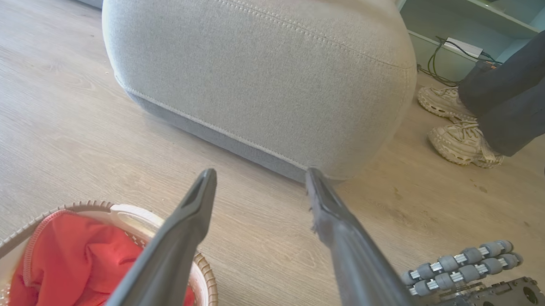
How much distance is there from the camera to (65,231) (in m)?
0.247

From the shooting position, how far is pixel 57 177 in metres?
0.427

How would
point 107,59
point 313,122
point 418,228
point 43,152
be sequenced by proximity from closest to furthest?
point 313,122, point 43,152, point 418,228, point 107,59

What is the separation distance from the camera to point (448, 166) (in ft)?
2.631

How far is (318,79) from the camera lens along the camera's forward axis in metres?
0.334

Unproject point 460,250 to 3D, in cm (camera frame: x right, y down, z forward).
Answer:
(47.4, 24.6, 56.8)

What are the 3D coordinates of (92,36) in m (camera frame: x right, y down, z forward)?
(-0.654, -0.424, 0.782)

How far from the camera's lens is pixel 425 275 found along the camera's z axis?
338mm

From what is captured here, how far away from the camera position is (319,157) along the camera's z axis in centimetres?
41.6

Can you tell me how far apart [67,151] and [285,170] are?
1.545ft

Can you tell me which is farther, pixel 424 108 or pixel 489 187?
pixel 424 108

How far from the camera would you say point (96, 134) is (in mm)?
517

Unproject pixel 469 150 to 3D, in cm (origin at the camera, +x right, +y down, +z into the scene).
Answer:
(69.3, -1.0, 79.3)

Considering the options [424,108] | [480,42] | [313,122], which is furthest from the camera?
[480,42]

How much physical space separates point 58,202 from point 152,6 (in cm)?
38.6

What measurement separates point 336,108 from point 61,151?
0.566m

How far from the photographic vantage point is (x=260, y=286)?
39.6cm

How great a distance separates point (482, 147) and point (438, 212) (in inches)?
14.17

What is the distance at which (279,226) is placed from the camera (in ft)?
1.586

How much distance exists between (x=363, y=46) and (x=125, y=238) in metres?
0.401

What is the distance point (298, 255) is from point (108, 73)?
0.747 metres

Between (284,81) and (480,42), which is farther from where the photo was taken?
(480,42)

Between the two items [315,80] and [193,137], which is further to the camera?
[193,137]
